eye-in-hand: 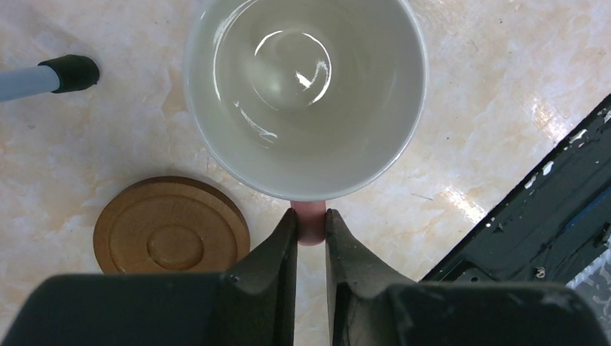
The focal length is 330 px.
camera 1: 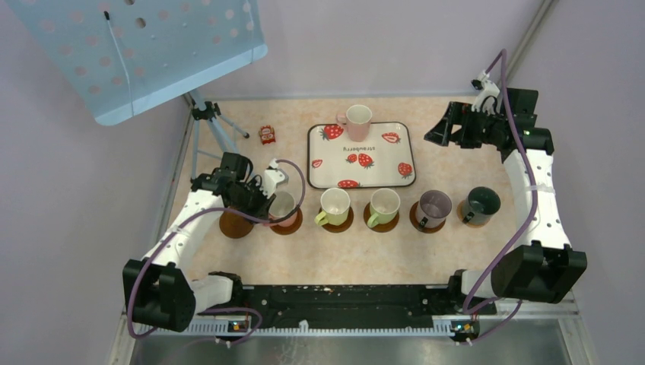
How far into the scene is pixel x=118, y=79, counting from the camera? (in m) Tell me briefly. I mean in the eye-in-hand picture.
Looks like 0.204 m.
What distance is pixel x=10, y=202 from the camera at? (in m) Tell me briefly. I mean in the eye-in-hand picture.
Roughly 0.226 m.
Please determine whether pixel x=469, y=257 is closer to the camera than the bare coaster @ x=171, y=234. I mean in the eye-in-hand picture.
no
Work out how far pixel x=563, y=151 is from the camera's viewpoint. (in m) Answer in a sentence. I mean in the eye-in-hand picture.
I'd estimate 0.251 m.
